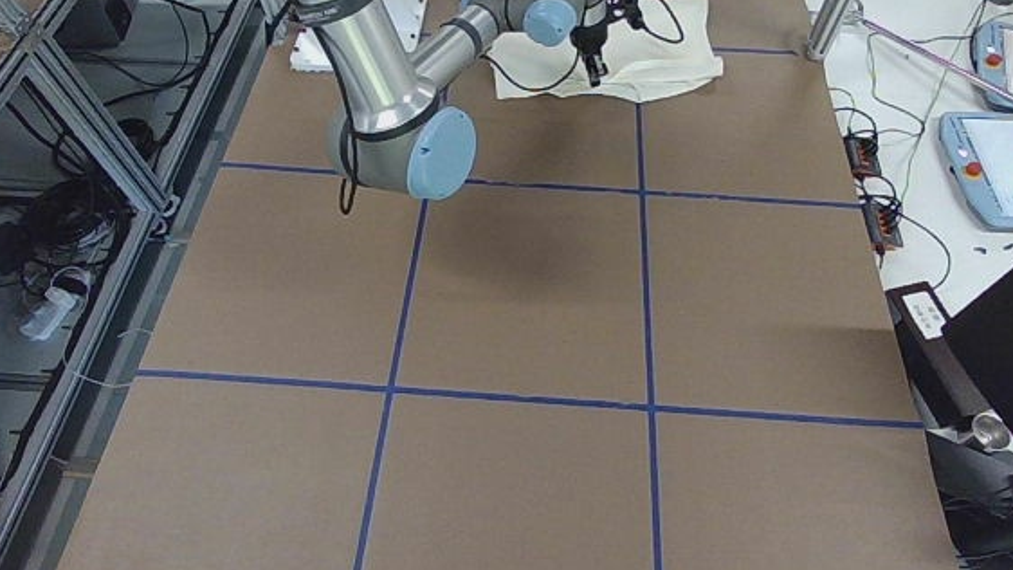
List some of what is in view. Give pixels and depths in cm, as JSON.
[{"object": "white hook reacher stick", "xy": [860, 13], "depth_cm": 167.0}, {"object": "aluminium side frame", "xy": [74, 128], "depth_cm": 174.1}]
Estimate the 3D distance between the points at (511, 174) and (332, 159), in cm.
45.3
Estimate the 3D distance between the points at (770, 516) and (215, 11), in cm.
257.7
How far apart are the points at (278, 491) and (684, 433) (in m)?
0.588
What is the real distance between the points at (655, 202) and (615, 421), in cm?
41.3
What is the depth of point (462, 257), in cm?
115.6
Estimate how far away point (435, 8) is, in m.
1.531
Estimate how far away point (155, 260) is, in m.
2.108
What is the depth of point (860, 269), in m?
1.144
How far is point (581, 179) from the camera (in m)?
1.255
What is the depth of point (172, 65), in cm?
243.4
